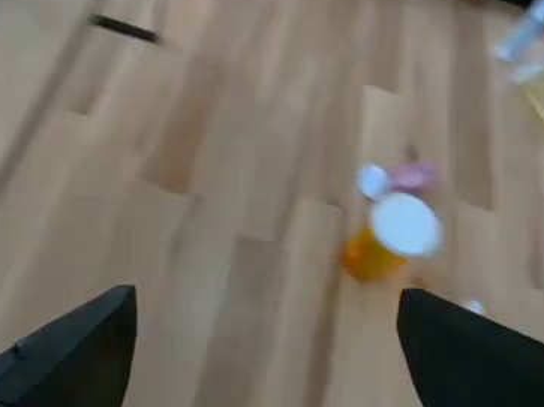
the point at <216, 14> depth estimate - 0.478 meters
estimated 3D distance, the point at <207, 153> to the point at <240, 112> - 0.054 meters
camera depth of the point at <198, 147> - 0.400 meters
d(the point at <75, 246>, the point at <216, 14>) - 0.272 meters
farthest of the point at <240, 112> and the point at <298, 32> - the point at <298, 32>
